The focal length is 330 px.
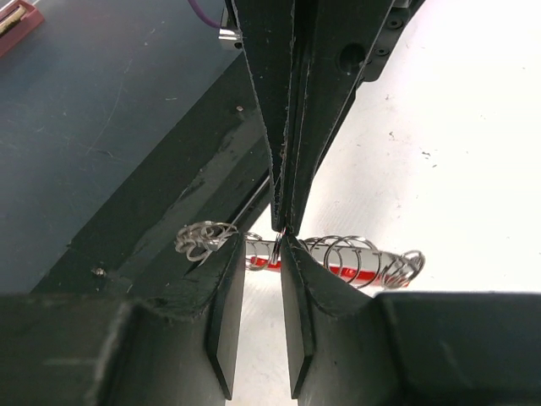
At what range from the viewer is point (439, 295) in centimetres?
3.4

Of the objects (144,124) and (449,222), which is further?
(144,124)

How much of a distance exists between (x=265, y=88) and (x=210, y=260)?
60 millimetres

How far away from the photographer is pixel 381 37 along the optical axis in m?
0.131

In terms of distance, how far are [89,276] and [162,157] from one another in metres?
0.152

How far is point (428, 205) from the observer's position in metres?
0.337

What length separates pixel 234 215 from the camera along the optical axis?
0.358 meters

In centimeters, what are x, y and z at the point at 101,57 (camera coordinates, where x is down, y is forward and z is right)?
(-20.6, 46.9, -23.8)

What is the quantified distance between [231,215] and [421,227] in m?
0.194

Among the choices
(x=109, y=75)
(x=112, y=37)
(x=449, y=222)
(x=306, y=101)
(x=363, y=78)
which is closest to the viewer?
(x=306, y=101)

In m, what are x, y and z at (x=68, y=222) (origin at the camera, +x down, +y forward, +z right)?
(0.024, 0.374, -0.227)

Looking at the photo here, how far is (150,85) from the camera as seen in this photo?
1.440 ft

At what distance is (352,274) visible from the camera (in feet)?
0.479

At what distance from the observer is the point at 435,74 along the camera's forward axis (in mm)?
397

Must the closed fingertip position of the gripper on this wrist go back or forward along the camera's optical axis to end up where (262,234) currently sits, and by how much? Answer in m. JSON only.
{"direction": "forward", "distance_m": 0.196}

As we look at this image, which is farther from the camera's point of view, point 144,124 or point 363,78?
point 144,124

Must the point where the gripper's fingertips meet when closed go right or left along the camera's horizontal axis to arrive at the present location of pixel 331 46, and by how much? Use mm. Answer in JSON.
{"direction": "right", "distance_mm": 22}

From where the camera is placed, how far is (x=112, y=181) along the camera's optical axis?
38.8 centimetres

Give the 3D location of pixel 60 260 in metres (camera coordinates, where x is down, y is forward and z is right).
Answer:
(0.064, 0.358, -0.226)

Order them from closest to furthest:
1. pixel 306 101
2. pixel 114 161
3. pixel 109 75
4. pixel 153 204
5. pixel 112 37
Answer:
pixel 306 101 → pixel 153 204 → pixel 114 161 → pixel 109 75 → pixel 112 37

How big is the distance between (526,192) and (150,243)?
38.8 cm

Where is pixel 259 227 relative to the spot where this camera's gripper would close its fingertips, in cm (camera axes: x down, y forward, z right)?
(0.8, 20.0, -0.6)

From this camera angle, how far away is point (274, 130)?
0.396 feet

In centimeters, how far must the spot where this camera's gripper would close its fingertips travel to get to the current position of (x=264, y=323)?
18.8

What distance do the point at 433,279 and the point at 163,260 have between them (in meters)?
0.266

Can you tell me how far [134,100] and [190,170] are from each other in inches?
5.45

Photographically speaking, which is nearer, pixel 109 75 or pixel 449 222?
pixel 449 222
